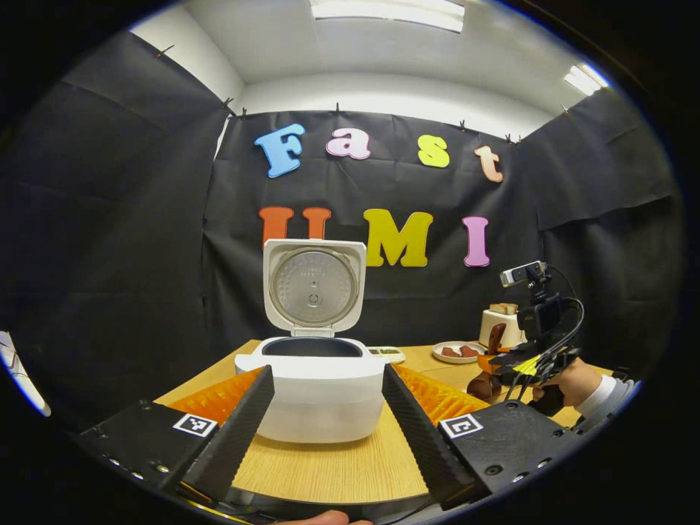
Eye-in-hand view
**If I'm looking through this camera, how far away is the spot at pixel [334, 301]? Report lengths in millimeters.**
548

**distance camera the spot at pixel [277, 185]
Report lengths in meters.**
0.964

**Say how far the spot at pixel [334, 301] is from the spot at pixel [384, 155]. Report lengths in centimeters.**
85.2

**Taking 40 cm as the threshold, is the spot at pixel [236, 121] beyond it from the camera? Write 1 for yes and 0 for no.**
1

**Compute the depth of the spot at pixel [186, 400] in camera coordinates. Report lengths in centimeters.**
7.6

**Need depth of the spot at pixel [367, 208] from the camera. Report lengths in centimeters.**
100.0

